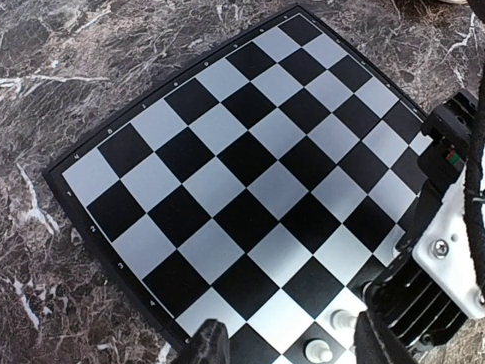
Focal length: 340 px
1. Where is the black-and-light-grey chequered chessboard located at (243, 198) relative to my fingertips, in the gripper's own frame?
3.1 cm to the left, 3.7 cm down, 13.6 cm forward
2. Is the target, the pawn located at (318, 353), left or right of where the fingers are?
right
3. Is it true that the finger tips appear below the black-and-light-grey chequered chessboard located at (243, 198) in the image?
yep
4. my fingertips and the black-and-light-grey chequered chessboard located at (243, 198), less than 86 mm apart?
nope
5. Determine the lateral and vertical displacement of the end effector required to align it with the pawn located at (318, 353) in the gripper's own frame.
1.9 cm to the right, 10.9 cm down
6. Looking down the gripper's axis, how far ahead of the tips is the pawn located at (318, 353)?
6.0 cm
